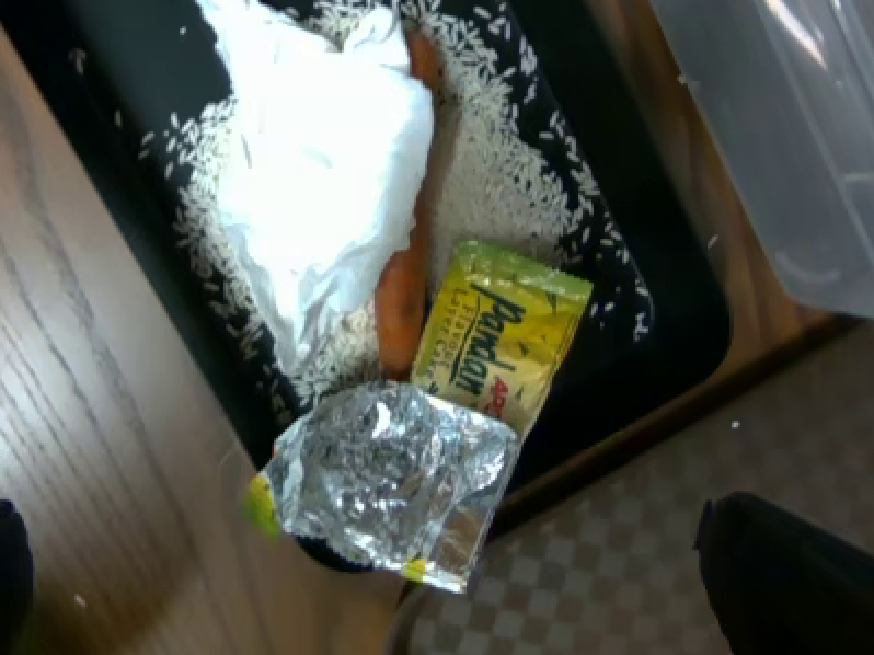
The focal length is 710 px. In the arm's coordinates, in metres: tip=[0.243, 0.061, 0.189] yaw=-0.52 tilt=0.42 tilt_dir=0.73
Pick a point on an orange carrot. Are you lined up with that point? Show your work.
Orange carrot: at (401, 294)
Where the gripper would land: (291, 342)
Error right in the image ≈ 0.042 m
Error up in the image ≈ 0.019 m
Image right, in the arm's axes = (cos(yaw), sin(yaw)) = (cos(-0.52), sin(-0.52)) = (0.868, -0.497)
Image up, in the arm's axes = (-sin(yaw), cos(yaw)) = (0.497, 0.868)
Move = error right · image right + error up · image up = 0.042 · (0.868, -0.497) + 0.019 · (0.497, 0.868) = (0.046, -0.004) m
Goal = tip + move = (0.243, 0.061) + (0.046, -0.004) = (0.289, 0.057) m
Distance to move = √(0.046² + (-0.004)²) = 0.046 m
Lined up (within 0.02 m)? 0.046 ≥ 0.02, so no
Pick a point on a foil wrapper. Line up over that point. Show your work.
Foil wrapper: at (386, 472)
Where the gripper would land: (291, 342)
Error right in the image ≈ 0.033 m
Error up in the image ≈ -0.044 m
Image right, in the arm's axes = (cos(yaw), sin(yaw)) = (cos(-0.52), sin(-0.52)) = (0.868, -0.497)
Image up, in the arm's axes = (-sin(yaw), cos(yaw)) = (0.497, 0.868)
Move = error right · image right + error up · image up = 0.033 · (0.868, -0.497) + (-0.044) · (0.497, 0.868) = (0.007, -0.055) m
Goal = tip + move = (0.243, 0.061) + (0.007, -0.055) = (0.250, 0.006) m
Distance to move = √(0.007² + (-0.055)²) = 0.055 m
Already lined up (within 0.02 m)? 0.055 ≥ 0.02, so no
